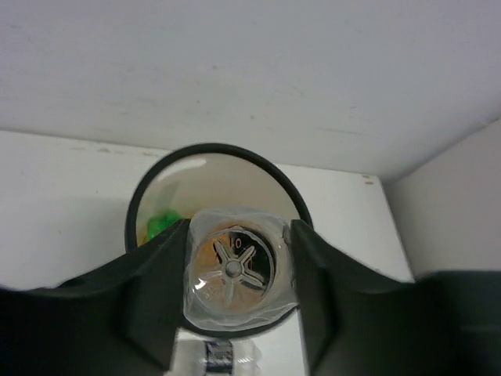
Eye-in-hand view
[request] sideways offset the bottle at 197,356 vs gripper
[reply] 6.7 cm to the left
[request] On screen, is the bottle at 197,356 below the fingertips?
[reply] yes
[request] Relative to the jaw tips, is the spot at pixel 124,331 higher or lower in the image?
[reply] lower
